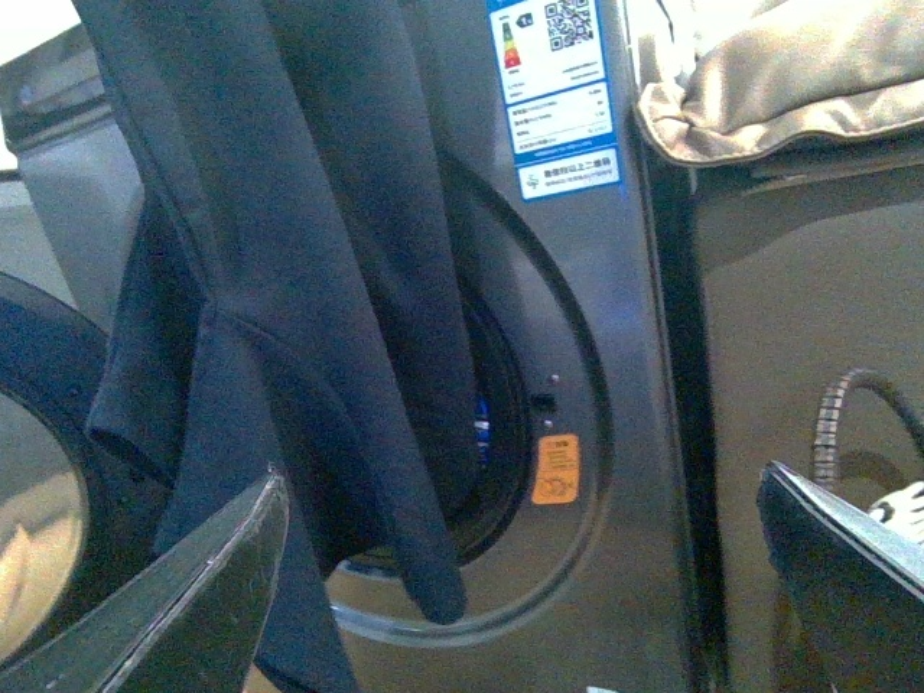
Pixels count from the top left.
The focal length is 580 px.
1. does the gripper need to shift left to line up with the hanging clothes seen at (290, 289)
Yes
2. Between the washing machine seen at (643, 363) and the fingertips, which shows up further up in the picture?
The washing machine seen at (643, 363)
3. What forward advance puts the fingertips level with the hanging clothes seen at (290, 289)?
22 centimetres
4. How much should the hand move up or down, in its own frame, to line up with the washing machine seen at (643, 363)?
13 centimetres down
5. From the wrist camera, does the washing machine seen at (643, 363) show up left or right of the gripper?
Right
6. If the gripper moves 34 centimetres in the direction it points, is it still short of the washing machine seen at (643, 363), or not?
No
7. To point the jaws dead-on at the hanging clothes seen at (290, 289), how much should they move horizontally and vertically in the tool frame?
10 centimetres left and 6 centimetres down
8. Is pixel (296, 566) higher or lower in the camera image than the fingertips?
Lower
